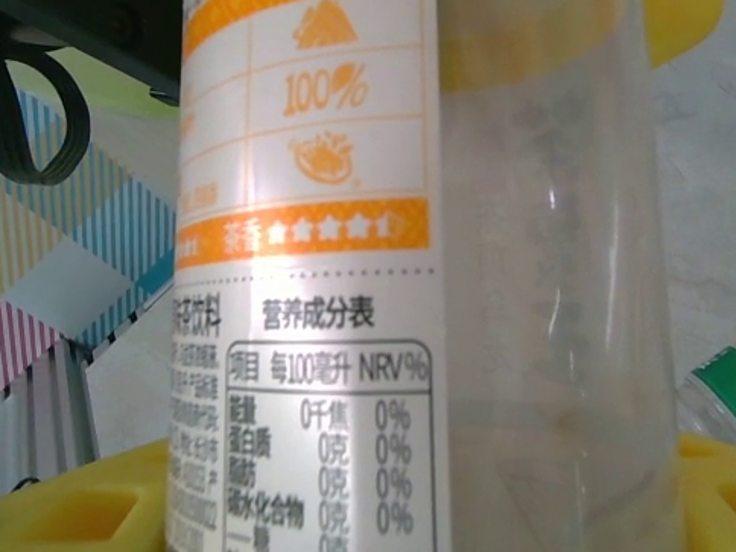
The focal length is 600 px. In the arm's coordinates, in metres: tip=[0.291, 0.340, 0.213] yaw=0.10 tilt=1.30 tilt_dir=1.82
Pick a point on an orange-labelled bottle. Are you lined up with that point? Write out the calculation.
Orange-labelled bottle: pixel (318, 242)
Going straight down, the gripper lands at: (426, 453)
Gap right in the picture ≈ 0.017 m (measured in the arm's xy plane; from this camera angle, the point appears left of the landing spot)
Gap up in the picture ≈ -0.008 m (measured in the arm's xy plane; from this camera angle, the point appears above the landing spot)
Picture right, in the arm's axes = (cos(yaw), sin(yaw)) = (cos(0.10), sin(0.10)) = (0.995, 0.100)
Picture up, in the arm's axes = (-sin(yaw), cos(yaw)) = (-0.100, 0.995)
Move = gap right × picture right + gap up × picture up = 0.017 × (0.995, 0.100) + (-0.008) × (-0.100, 0.995) = (0.018, -0.006) m
Target = tip + move = (0.291, 0.340) + (0.018, -0.006) = (0.309, 0.334) m
Length of the move = √(0.018² + (-0.006)²) = 0.019 m
Lined up (within 0.02 m)? 0.019 < 0.02, so yes
